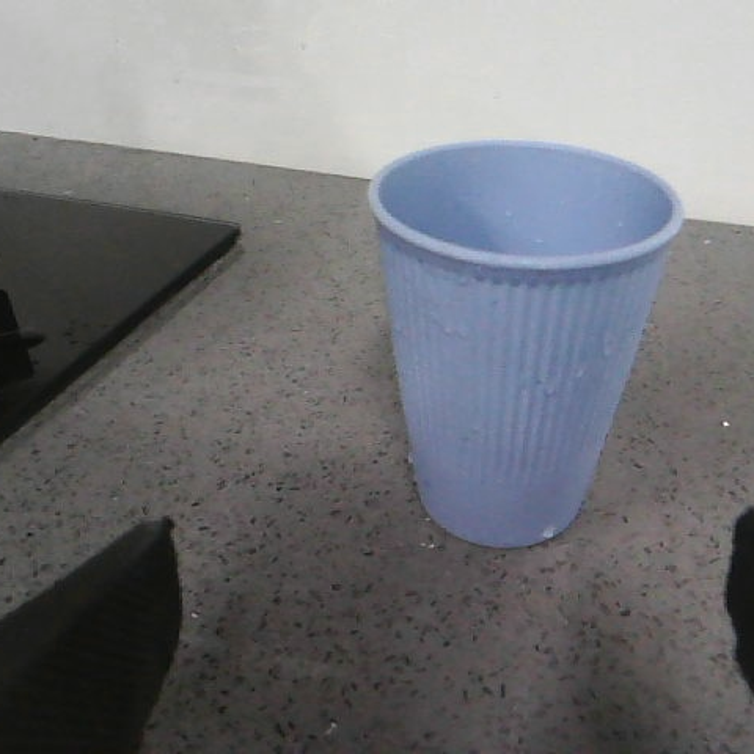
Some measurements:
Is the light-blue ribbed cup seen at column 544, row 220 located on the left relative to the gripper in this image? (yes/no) no
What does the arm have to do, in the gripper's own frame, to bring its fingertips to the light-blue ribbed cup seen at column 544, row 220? right 2.6 centimetres; up 2.9 centimetres; forward 13.5 centimetres
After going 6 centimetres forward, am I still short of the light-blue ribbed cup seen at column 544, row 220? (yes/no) yes
